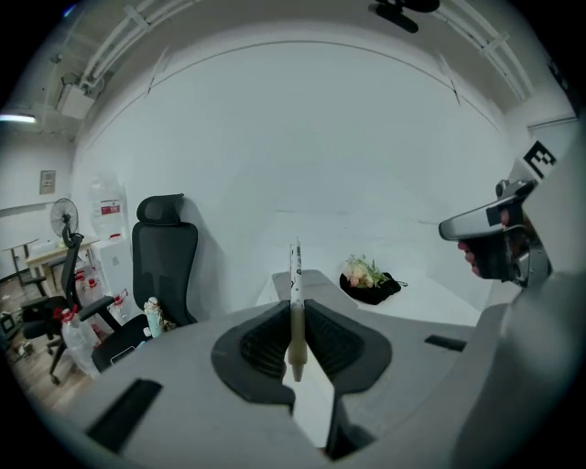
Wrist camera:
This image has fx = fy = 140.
Question: Which is closer: the surface at (344, 327), the surface at (205, 258)?
A) the surface at (205, 258) B) the surface at (344, 327)
Answer: B)

Question: distance camera the surface at (243, 237)
A) 65.2 cm B) 111.8 cm
Answer: A)

Question: For my depth test, please say which of the surface at (193, 231) and the surface at (236, 263) is the farther object.
A) the surface at (236, 263) B) the surface at (193, 231)
Answer: A)

Question: is the surface at (417, 215) further away than 140 cm from cam
A) Yes B) No
Answer: B)

Question: From the camera, how far is the surface at (259, 249)?
A) 65.6 cm B) 124.4 cm
Answer: A)

